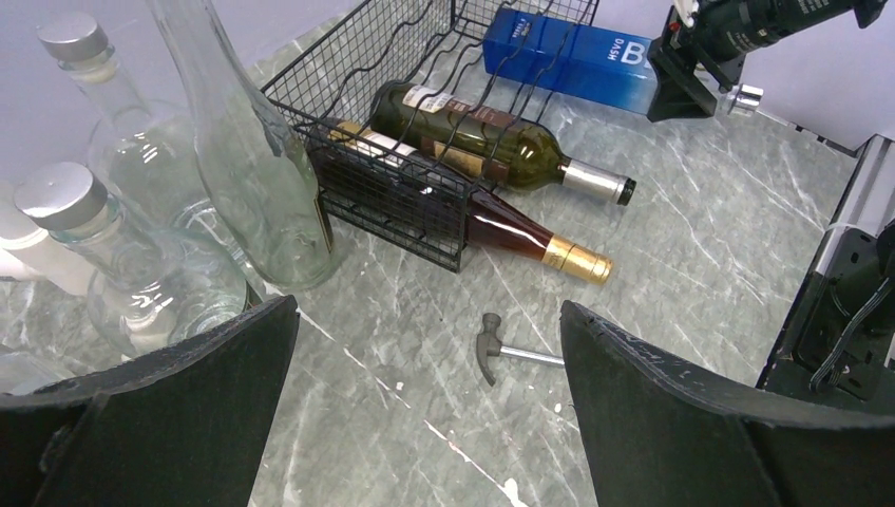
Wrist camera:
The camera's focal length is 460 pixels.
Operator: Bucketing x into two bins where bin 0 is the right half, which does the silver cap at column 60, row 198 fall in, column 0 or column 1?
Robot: column 1
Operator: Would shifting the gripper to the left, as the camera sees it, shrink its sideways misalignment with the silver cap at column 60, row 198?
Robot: yes
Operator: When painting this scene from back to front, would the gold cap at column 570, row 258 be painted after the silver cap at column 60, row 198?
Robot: no
